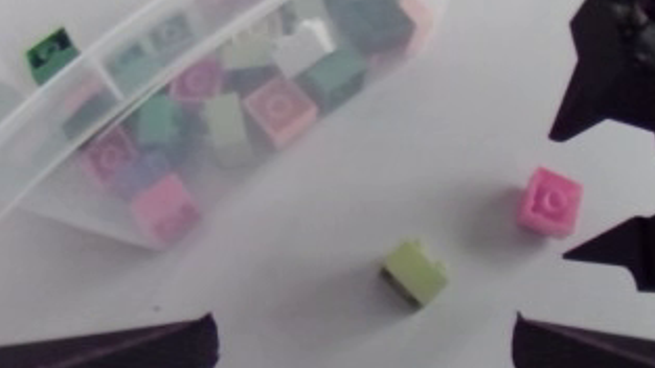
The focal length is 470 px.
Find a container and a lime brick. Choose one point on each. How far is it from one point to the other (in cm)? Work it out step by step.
Container: pixel (30, 118), depth ≈ 9.5 cm
Lime brick: pixel (419, 270), depth ≈ 23.5 cm
Difference across the image ≈ 12.3 cm
Depth difference = 23.5 − 9.5 = 14.0 cm
Straight-line distance = √(difference across the image² + depth difference²) = √(12.3² + 14.0²) = 18.6 cm
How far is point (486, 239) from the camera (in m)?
0.274
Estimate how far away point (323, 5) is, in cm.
17.0
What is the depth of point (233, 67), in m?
0.162
